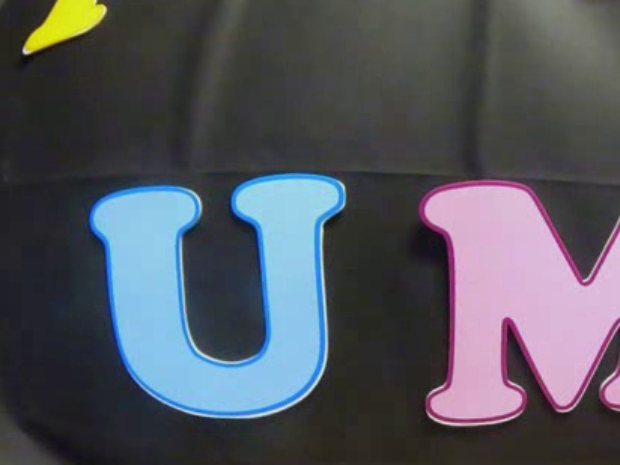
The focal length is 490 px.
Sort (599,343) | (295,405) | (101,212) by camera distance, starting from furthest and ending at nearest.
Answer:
1. (101,212)
2. (295,405)
3. (599,343)

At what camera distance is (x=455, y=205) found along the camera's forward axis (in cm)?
49.7

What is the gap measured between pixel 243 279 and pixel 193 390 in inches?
6.75

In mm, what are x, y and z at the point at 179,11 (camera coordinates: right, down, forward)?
(-223, -356, 624)

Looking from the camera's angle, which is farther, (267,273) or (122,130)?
(122,130)

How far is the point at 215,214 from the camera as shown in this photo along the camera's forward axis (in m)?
0.568

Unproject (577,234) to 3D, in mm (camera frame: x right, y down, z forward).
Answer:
(286, -3, 465)

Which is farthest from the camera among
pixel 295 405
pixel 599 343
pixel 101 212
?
pixel 101 212

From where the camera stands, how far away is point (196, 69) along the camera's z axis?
598 millimetres

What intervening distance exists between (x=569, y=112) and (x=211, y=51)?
0.458 meters

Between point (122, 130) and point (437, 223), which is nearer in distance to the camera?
point (437, 223)

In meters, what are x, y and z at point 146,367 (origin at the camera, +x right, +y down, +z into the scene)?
(-0.224, 0.180, 0.582)

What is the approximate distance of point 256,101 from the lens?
571 mm

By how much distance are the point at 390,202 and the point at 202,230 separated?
0.740ft

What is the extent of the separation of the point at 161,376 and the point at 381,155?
402 mm

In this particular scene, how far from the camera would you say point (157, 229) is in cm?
58.0

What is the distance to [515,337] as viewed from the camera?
0.477 m

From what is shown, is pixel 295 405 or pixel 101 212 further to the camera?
pixel 101 212

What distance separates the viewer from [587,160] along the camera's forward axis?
0.470 m

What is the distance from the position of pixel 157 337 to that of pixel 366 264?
0.283 meters

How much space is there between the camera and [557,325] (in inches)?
18.16

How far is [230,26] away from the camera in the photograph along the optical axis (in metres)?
0.597

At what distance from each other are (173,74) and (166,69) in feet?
0.061
